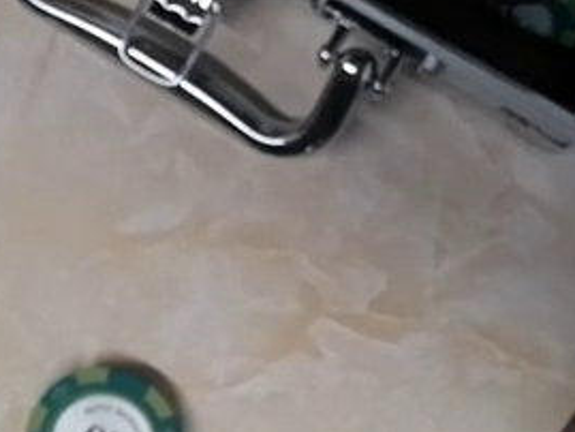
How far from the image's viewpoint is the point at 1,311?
0.281 metres

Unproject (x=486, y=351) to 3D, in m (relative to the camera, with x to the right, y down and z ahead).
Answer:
(0.051, 0.035, 0.281)

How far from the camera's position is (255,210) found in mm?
283

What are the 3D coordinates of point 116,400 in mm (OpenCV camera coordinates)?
(-43, 47, 272)

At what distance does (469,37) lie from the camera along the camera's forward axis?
25.5 cm

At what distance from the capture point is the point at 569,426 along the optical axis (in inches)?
10.92

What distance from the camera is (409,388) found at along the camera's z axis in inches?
11.02

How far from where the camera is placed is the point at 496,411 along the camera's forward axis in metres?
0.279

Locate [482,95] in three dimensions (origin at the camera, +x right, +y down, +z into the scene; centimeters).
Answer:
(4.8, -2.9, 26.4)

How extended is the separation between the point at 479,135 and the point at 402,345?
0.058 m

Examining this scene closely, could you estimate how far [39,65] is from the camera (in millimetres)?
286

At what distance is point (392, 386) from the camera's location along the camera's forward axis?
0.918 ft

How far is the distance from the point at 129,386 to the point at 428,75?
10.7cm

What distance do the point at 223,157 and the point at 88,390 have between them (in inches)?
2.72

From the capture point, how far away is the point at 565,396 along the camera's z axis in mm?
280
